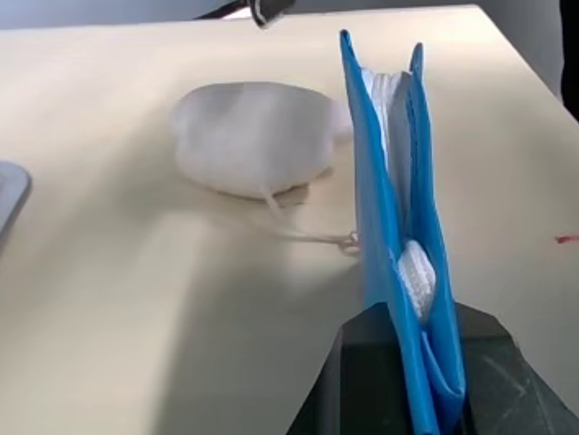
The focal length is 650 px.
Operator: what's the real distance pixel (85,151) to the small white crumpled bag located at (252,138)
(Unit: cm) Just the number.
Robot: 14.0
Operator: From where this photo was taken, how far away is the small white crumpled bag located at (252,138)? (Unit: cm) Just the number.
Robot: 29.4
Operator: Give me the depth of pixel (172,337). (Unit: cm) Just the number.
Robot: 22.0
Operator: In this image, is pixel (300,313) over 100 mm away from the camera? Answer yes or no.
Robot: yes
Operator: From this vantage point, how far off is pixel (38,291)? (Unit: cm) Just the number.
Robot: 25.7
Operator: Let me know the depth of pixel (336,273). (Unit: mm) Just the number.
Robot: 244
